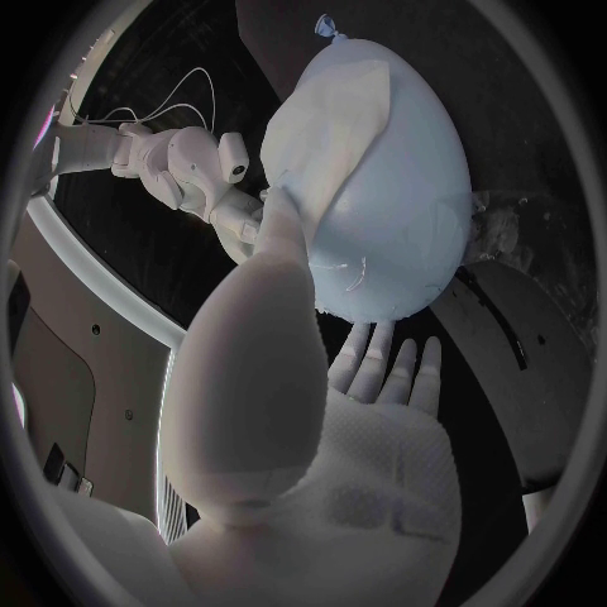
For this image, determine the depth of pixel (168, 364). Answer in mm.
1112
